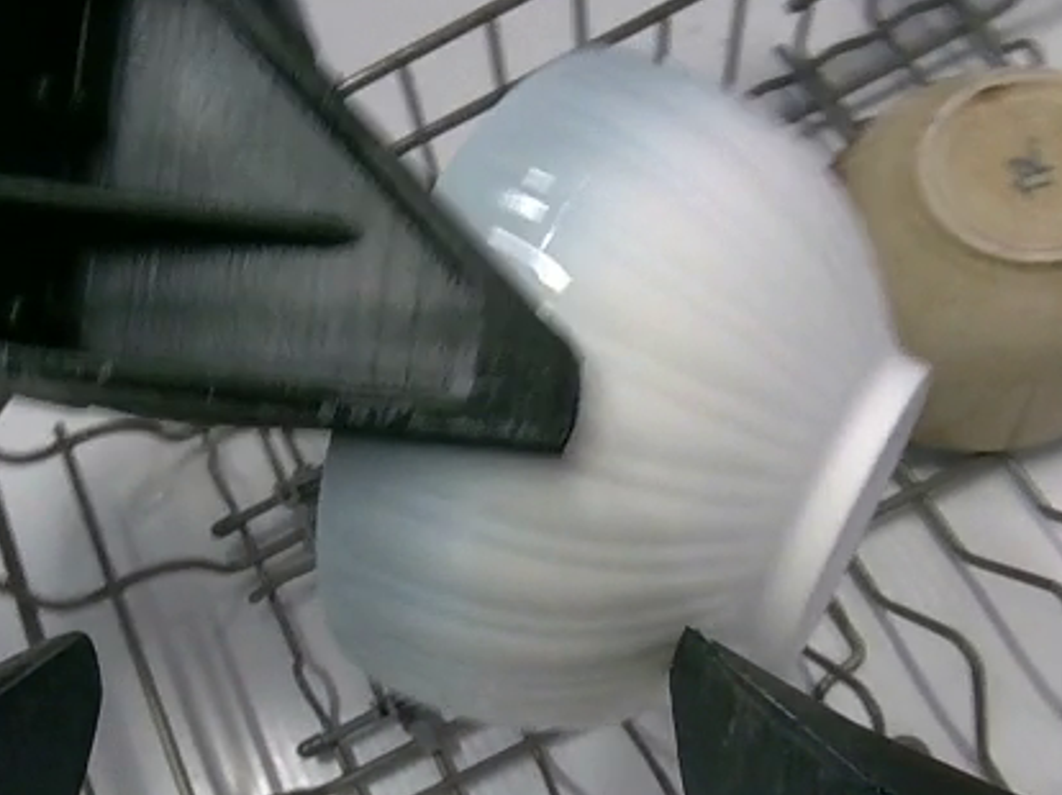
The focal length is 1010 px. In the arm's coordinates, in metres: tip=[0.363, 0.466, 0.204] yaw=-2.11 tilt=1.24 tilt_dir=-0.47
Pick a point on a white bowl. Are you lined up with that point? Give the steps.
White bowl: pixel (511, 591)
Going straight down, the gripper lands at: (387, 669)
Gap right in the picture ≈ 0.021 m
Gap up in the picture ≈ 0.006 m
Picture right, in the arm's axes = (cos(yaw), sin(yaw)) = (cos(-2.11), sin(-2.11)) = (-0.513, -0.858)
Picture up, in the arm's axes = (-sin(yaw), cos(yaw)) = (0.858, -0.513)
Move = gap right × picture right + gap up × picture up = 0.021 × (-0.513, -0.858) + 0.006 × (0.858, -0.513) = (-0.006, -0.021) m
New position = tip + move = (0.363, 0.466) + (-0.006, -0.021) = (0.357, 0.445) m
Length of the move = √((-0.006)² + (-0.021)²) = 0.022 m
Lined up (within 0.02 m)? 0.022 ≥ 0.02, so no
